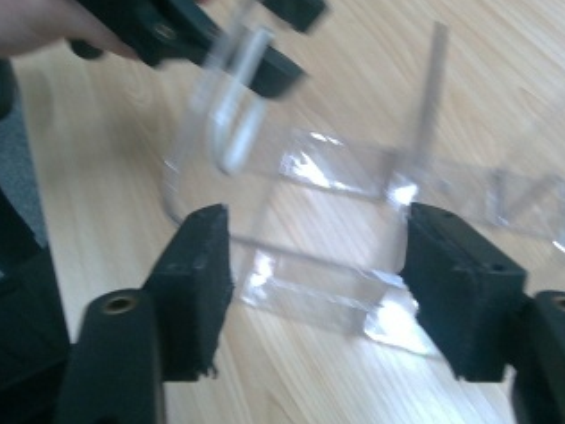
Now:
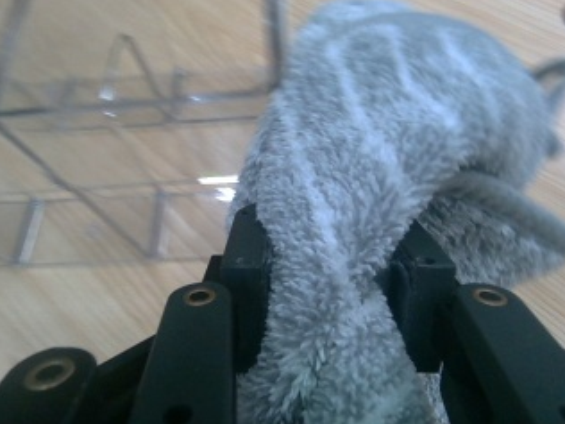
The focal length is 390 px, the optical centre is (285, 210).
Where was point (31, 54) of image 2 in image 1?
[298, 92]
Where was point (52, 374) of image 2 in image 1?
on the gripper
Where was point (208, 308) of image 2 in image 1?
on the gripper
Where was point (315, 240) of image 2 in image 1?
out of view
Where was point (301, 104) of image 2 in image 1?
out of view
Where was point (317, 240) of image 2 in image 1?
out of view
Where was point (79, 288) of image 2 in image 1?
[331, 349]
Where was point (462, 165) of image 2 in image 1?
out of view
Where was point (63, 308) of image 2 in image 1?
[316, 363]
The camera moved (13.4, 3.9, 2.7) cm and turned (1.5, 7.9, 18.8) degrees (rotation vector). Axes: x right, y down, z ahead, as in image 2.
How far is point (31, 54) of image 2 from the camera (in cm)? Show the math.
Match in image 1: (298, 92)
Lens distortion: small
With the camera's turn undone = (298, 92) rotated by (-1.5, -7.9, -18.8) degrees = (208, 112)
Parallax in x = 208 - 31 = 177 px
Pixels from centre = 208 - 285 = -77 px
Depth = (focal length * move right - pixels from centre * move ahead) / parallax = (390 * 13.4 - (-77) * 2.7) / 177 = (5226 - (-207.9)) / 177 = 5433.9 / 177 = 30.7 cm
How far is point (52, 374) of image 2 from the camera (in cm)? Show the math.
Match in image 1: it moves with the camera, so can't triangulate
Estimated depth ~ 5.4 cm
